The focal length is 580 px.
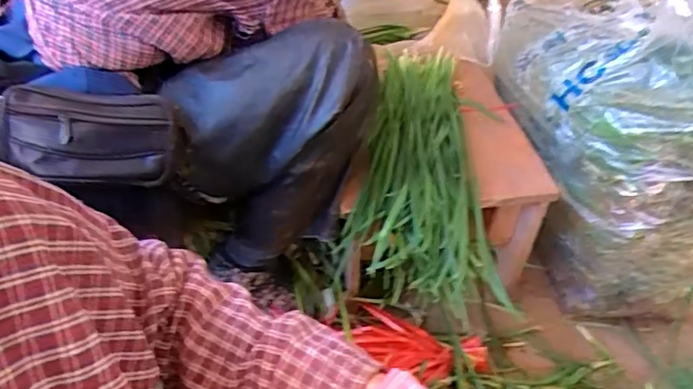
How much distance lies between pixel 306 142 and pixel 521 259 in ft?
1.511

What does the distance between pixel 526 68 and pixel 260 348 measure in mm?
760

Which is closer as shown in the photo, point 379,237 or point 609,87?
point 379,237

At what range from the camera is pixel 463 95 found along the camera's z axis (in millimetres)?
1003

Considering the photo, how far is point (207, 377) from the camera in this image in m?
0.398

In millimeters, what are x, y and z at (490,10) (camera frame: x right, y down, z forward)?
(286, -364, 1144)

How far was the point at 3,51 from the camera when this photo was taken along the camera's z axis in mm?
628

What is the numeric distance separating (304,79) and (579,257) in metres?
0.558

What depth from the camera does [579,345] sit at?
96.8cm

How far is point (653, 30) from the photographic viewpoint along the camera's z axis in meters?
0.789

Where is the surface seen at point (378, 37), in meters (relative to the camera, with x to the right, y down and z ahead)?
(0.064, -0.315, 1.156)

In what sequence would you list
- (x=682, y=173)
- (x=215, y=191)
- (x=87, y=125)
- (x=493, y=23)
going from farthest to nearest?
(x=493, y=23) → (x=682, y=173) → (x=215, y=191) → (x=87, y=125)

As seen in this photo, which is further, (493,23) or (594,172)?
(493,23)

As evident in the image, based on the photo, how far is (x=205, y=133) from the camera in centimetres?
66.7

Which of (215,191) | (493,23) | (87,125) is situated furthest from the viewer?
(493,23)

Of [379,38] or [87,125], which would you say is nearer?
[87,125]

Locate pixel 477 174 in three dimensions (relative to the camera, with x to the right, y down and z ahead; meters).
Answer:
(0.195, -0.030, 0.858)

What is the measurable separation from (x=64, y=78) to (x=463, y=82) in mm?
659

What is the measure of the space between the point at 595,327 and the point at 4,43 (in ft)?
3.154

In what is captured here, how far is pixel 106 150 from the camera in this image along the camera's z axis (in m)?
0.608

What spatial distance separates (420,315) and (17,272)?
78.9 cm

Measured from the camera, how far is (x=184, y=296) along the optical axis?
0.412m

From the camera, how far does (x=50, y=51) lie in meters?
0.619
